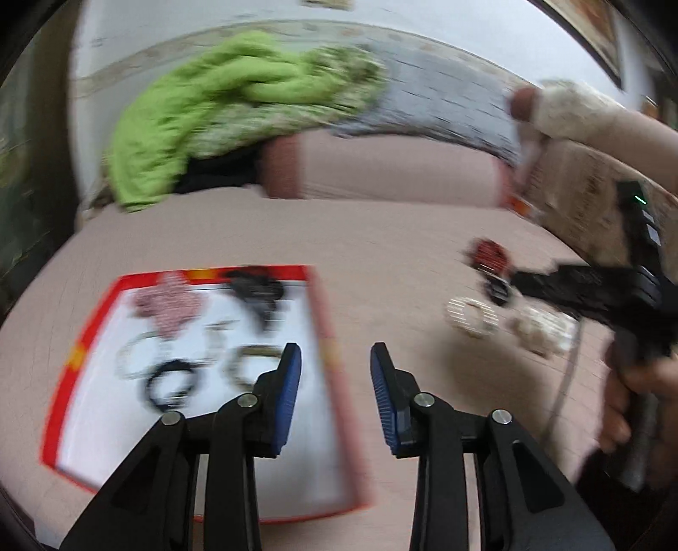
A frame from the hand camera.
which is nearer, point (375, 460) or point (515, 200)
point (375, 460)
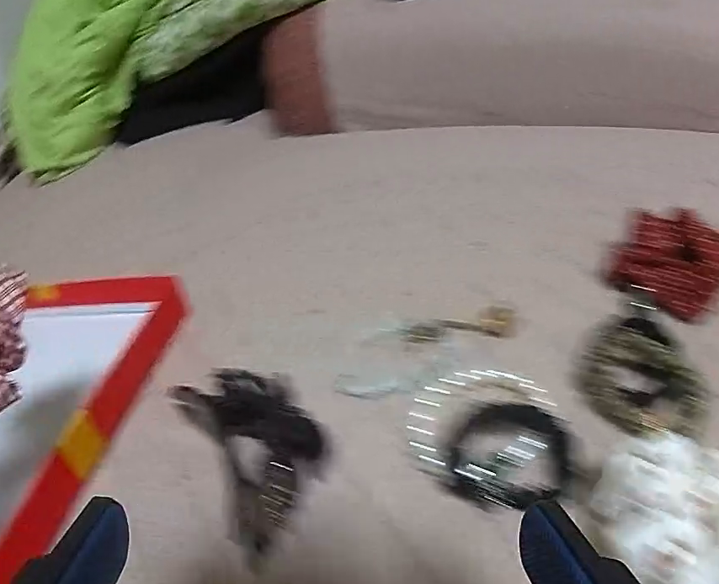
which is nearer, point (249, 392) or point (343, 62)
point (249, 392)
